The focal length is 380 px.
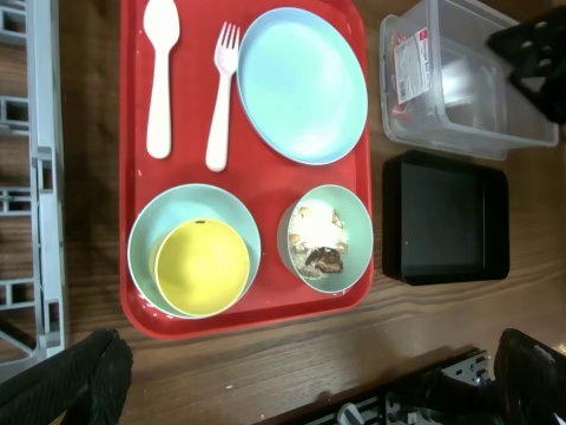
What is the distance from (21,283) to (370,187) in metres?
0.385

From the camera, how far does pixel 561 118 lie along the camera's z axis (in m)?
0.378

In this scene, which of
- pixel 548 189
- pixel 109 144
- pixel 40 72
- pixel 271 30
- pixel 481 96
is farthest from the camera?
pixel 548 189

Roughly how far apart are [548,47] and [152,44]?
0.375 metres

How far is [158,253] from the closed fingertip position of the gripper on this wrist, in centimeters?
22.1

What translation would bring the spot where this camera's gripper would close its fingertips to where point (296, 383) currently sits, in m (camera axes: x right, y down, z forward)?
(0.010, 0.162, 0.344)

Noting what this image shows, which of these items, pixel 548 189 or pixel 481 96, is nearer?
pixel 481 96

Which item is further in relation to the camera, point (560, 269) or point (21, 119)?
point (560, 269)

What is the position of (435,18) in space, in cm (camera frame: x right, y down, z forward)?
(18.6, -23.6, 44.9)

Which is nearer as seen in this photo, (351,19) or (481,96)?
(351,19)

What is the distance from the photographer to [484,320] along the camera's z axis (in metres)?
0.621

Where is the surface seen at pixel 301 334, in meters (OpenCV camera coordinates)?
(0.022, 0.143, 0.446)

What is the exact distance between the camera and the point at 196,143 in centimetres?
39.6

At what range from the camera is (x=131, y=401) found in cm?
35.6

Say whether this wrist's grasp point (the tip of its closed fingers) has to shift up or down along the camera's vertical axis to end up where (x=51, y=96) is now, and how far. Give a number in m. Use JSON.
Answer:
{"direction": "up", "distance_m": 0.107}

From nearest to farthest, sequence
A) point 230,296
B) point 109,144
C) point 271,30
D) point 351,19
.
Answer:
point 230,296
point 109,144
point 271,30
point 351,19

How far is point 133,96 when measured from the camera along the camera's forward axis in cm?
36.9

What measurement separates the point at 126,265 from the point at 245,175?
0.148 meters

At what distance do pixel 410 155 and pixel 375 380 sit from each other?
0.310 metres

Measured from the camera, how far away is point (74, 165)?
346mm

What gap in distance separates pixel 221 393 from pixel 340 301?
0.171 meters

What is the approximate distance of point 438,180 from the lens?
578 mm

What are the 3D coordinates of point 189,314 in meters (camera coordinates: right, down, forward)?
(-0.072, 0.079, 0.303)

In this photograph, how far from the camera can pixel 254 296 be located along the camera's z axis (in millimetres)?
418

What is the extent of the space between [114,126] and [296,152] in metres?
0.192

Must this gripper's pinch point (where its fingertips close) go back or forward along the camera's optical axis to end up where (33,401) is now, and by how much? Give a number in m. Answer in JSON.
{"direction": "back", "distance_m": 0.027}

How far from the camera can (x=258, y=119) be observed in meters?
0.431
